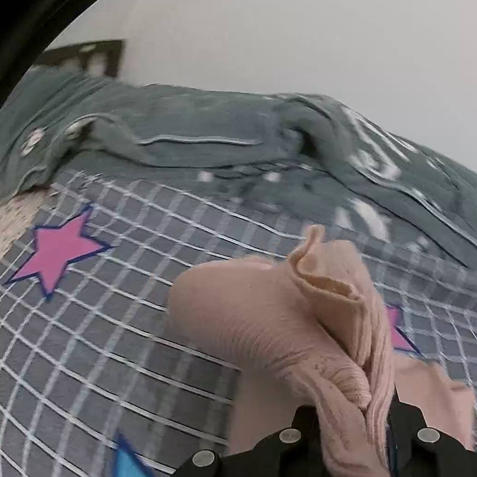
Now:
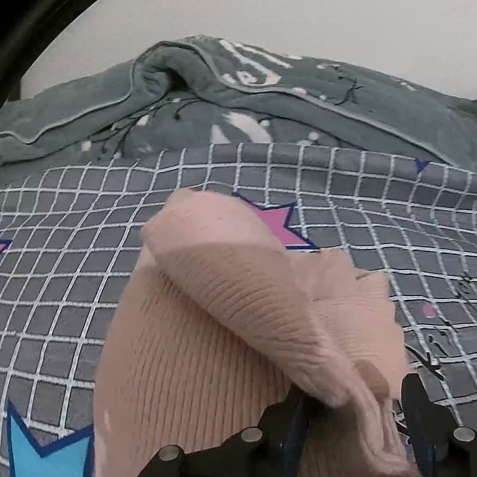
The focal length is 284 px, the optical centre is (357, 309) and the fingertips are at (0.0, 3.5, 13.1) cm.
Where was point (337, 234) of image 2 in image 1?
[434, 343]
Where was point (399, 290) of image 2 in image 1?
[476, 402]
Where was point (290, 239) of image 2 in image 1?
[399, 340]
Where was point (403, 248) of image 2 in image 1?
out of view
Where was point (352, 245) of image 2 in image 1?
[445, 356]
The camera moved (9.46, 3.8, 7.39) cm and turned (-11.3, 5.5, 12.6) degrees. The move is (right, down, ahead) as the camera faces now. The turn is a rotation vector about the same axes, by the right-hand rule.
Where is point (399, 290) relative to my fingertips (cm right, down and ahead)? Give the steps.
Match in image 1: (476, 402)
Lens distortion: too large to triangulate
Depth by eye ≈ 28.8 cm
Right of the camera = (x - centre x) * depth / focal length = (399 - 357) * 28.8 / 284 = 4.3 cm
Down from the camera = (y - centre y) * depth / focal length = (290 - 309) * 28.8 / 284 = -1.9 cm
From the fingertips = (right, down, depth) - fingertips = (4.3, -1.9, 28.8) - (0.0, 3.5, 13.1) = (4.3, -5.4, 15.7) cm
Would closing now pinch that exact spot? no
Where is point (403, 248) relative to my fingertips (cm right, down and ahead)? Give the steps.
Match in image 1: out of view, so can't triangulate
Depth by eye ≈ 33.8 cm
Right of the camera ≈ 5.7 cm
Down from the camera ≈ -7.5 cm
From the fingertips = (right, down, depth) - fingertips = (5.7, -7.5, 33.8) - (0.0, 3.5, 13.1) = (5.7, -11.0, 20.7) cm
Would closing now pinch that exact spot? no
